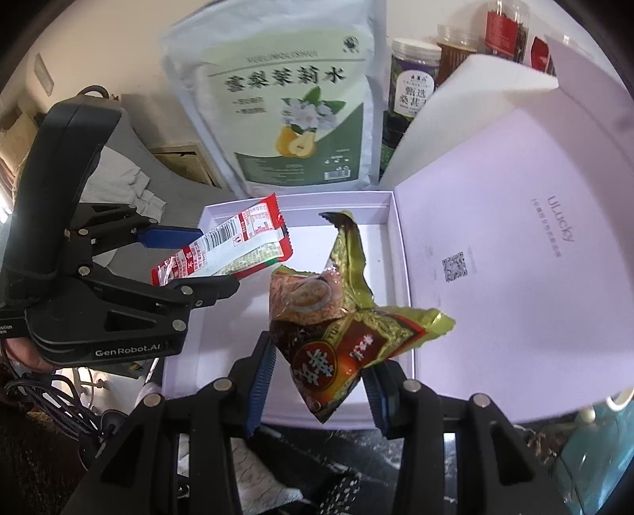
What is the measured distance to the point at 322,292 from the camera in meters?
0.10

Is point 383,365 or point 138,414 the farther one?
point 383,365

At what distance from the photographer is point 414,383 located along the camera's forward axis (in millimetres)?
72

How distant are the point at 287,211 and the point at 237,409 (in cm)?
27.1

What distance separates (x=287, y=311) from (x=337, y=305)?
22 mm

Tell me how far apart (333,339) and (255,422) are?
1.65 inches

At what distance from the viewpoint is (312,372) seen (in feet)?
0.29

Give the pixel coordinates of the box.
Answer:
(317, 257)

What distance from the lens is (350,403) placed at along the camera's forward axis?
21.2cm

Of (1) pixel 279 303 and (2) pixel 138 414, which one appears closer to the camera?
(2) pixel 138 414

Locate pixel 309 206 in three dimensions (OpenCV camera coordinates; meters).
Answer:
(-0.010, -0.076, 0.299)

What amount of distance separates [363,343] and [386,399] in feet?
0.07

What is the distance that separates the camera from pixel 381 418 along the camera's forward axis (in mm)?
66

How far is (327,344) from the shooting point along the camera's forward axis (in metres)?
0.09

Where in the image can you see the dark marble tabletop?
(377, 462)

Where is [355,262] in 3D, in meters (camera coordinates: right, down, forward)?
(0.016, -0.002, 0.101)

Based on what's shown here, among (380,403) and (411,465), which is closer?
(411,465)

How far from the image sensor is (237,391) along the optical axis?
7.1 centimetres

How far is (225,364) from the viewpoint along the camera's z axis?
257 mm
